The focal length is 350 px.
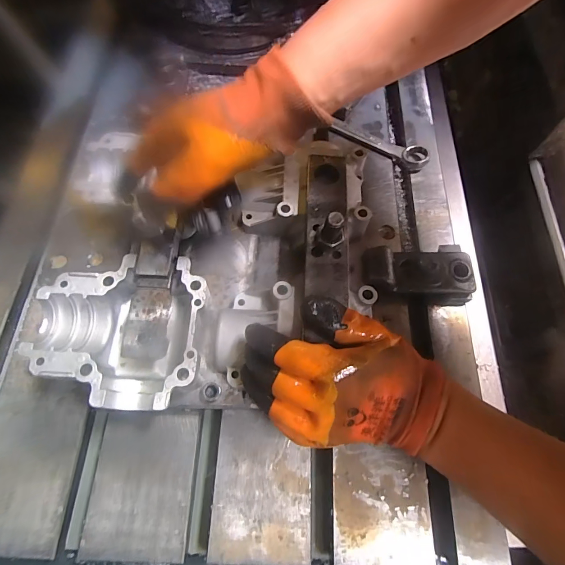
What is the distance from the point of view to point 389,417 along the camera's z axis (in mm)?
252

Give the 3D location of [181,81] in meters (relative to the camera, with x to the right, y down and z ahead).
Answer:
(-0.145, -0.289, 0.506)

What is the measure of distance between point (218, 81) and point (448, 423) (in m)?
0.533

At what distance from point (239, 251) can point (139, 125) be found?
280 mm

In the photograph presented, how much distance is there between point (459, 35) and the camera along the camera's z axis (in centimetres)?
25.0

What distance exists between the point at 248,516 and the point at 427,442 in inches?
6.78

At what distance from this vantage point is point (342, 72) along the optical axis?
0.244 m

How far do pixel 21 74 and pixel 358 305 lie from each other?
149.5 centimetres

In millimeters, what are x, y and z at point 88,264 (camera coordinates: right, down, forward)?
(-225, -21, 407)

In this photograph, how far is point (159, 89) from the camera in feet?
1.646

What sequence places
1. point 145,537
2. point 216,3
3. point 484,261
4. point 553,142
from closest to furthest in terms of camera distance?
point 145,537
point 216,3
point 553,142
point 484,261

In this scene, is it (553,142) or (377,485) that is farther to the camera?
(553,142)

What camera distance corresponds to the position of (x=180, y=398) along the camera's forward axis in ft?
1.100

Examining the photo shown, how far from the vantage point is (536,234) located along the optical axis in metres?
0.610

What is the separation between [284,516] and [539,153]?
643mm

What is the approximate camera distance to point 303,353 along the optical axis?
0.817 feet

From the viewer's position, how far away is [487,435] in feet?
0.767

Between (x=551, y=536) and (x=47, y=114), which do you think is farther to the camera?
(x=47, y=114)

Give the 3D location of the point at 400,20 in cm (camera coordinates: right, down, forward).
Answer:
(7.8, -17.2, 23.1)

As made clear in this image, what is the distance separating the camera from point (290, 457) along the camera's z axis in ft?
1.080

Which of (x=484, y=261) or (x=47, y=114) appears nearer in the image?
(x=484, y=261)

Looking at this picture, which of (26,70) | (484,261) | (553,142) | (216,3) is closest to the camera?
(216,3)

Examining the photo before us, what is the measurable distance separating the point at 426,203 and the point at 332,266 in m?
0.212
